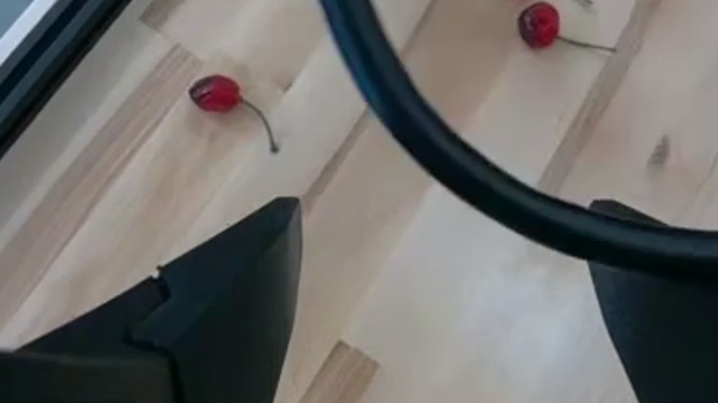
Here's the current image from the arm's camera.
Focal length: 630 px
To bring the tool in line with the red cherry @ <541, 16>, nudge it right.
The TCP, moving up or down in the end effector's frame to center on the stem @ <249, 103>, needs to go 47 mm down.
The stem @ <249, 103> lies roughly 226 mm from the fingertips.
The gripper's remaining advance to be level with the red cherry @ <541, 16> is 225 mm.
